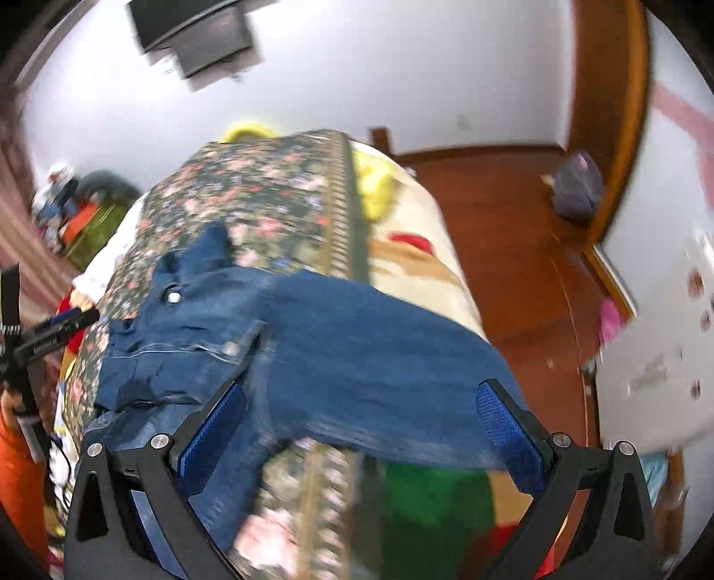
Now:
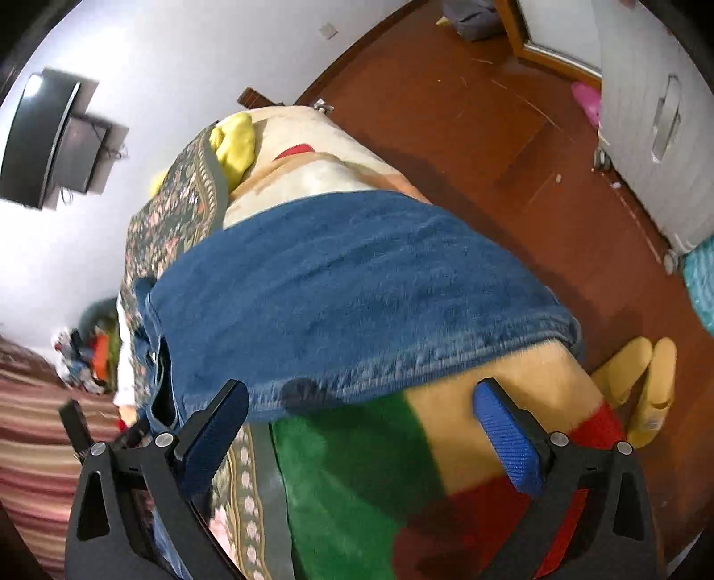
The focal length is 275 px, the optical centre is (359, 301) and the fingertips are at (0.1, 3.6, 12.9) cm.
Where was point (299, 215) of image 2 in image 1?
[456, 336]
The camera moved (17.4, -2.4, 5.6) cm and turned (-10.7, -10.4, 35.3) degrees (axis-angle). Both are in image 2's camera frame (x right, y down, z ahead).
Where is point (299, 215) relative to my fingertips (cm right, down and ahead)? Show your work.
Same point in image 1: (456, 336)
Lens distortion: small
Corrected for the turn = (456, 336) rotated by (10.7, 10.4, -35.3) degrees = (502, 203)
Shift in x = 502 - 299 = 203 px
Pixels from centre = 502 - 359 = 143 px
Depth = (focal length · move right - pixels from centre · move ahead) / shift = (275 · 17.4 - 143 · 5.6) / 203 = (4785 - 800.8) / 203 = 3984.2 / 203 = 19.6 cm
Right of the camera ≈ -4.5 cm
Down from the camera ≈ -6.5 cm
Offset = (right, down, depth) - fingertips = (-4.5, -6.5, 19.6) - (0.1, 3.6, 12.9) = (-4.6, -10.1, 6.7) cm
Would the fingertips close on that exact spot? no
